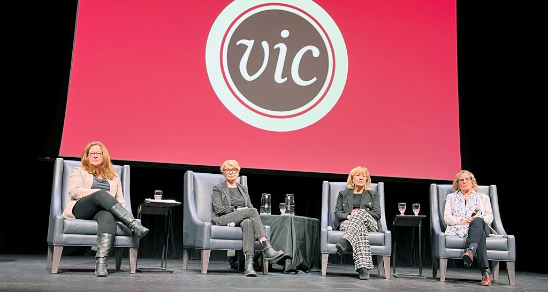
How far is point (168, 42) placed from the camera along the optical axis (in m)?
4.99

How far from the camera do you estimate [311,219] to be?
14.9 ft

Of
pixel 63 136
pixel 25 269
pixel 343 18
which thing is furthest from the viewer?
pixel 343 18

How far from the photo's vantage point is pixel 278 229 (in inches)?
172

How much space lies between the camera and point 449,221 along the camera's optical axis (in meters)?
4.50

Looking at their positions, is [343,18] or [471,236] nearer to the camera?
[471,236]

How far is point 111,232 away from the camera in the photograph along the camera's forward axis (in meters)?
3.57

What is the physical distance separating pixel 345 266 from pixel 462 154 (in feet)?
5.42

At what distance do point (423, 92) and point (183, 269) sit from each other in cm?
300

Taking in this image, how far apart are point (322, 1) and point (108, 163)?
2793 millimetres

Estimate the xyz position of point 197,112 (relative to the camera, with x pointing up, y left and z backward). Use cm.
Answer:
(31, 70, -504)

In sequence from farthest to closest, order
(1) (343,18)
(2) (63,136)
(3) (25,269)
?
(1) (343,18) → (2) (63,136) → (3) (25,269)

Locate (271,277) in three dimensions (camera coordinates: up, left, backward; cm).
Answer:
(-93, 2, -388)

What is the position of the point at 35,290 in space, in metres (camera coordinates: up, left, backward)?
(-0.68, 1.12, -2.57)

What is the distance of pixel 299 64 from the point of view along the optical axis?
538cm

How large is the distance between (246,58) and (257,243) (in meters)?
1.94

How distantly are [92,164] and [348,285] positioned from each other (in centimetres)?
197

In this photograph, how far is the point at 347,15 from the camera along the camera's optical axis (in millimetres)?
5562

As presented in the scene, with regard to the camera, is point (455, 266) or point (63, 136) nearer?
point (63, 136)

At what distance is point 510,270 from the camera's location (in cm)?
423

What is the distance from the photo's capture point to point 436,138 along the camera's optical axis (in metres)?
5.54

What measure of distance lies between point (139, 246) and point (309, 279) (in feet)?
7.05
